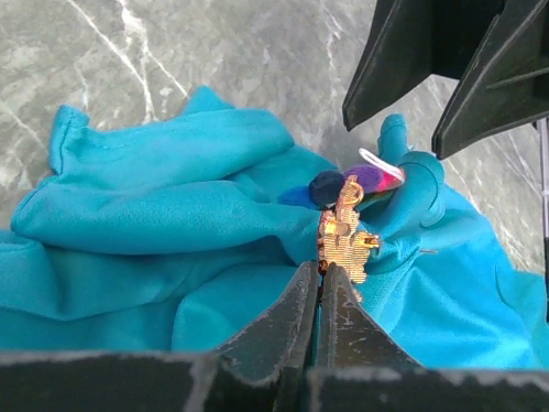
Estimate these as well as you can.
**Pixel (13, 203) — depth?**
Roughly 24 centimetres.

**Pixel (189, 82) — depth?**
Roughly 33 centimetres.

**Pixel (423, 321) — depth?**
Roughly 29 centimetres.

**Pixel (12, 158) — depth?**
Roughly 25 centimetres.

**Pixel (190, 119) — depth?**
Roughly 28 centimetres.

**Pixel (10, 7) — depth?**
Roughly 29 centimetres.

